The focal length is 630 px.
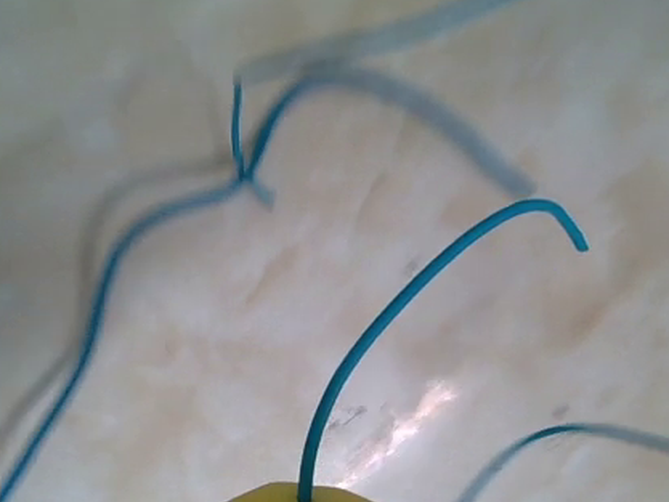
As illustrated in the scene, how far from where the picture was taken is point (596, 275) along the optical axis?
219 millimetres

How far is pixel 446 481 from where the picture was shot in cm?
19.5

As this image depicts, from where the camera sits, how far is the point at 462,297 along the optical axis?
0.654 ft

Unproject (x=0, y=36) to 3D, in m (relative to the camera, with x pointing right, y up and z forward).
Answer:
(-0.083, 0.053, 0.154)

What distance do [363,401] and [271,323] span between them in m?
0.037

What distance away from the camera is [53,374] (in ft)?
0.509

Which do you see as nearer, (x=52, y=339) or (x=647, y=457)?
(x=52, y=339)

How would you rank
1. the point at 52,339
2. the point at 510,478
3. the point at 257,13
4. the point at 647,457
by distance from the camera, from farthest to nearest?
the point at 647,457 > the point at 510,478 > the point at 257,13 > the point at 52,339

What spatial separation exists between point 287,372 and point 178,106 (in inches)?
3.12

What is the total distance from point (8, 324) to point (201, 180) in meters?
0.062

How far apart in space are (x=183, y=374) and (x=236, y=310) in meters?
0.023

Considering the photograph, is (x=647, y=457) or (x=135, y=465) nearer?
(x=135, y=465)

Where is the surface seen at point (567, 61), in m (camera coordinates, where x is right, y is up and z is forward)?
(0.077, 0.063, 0.217)

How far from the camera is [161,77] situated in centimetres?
16.8

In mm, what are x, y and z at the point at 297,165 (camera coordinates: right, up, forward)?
(-11, 24, 181)

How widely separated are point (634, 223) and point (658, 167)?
23 millimetres

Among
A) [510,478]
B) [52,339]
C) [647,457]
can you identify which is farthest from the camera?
[647,457]

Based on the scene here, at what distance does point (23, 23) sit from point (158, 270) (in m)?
0.070

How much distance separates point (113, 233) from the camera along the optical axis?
16.2cm

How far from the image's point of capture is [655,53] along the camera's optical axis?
231mm

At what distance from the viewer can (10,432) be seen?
151 mm

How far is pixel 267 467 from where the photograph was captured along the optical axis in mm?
174

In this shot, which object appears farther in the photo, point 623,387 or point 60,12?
point 623,387
